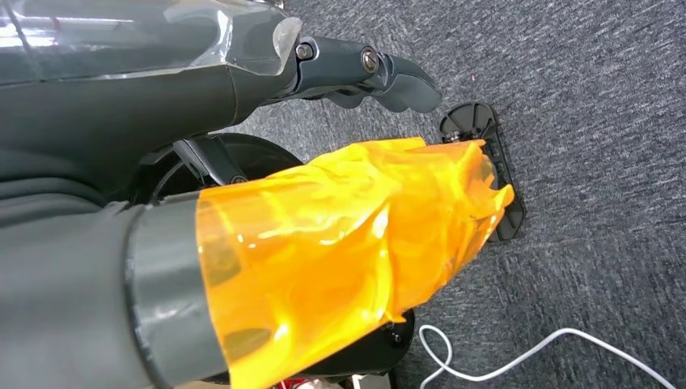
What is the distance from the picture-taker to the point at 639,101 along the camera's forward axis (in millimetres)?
401

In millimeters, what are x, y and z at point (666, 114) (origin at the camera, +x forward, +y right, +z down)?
(389, 363, -92)

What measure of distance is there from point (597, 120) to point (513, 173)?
11.9 cm

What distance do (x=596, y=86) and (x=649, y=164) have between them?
0.110 meters

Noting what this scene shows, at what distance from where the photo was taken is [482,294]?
0.568m

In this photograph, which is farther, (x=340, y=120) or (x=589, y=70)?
(x=340, y=120)

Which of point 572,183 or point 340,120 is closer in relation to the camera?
point 572,183

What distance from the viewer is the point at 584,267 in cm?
46.6

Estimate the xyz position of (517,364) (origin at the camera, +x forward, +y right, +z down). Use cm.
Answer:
(55.1, 27.6, 26.5)

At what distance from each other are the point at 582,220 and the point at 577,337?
0.169 m

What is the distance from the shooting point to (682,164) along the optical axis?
388 mm

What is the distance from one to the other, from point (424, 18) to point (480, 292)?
444mm

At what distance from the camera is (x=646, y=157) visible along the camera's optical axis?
0.406m

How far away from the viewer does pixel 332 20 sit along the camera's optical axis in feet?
2.151

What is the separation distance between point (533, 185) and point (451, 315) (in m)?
0.265

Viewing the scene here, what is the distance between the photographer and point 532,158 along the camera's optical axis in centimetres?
48.5

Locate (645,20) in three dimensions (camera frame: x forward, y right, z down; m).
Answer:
(0.385, 0.335, -0.195)

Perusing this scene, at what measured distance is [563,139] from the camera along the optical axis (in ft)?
1.500

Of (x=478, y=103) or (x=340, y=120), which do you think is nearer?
(x=478, y=103)

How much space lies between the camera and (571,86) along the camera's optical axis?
0.440m

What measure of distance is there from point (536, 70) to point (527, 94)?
3.2 centimetres
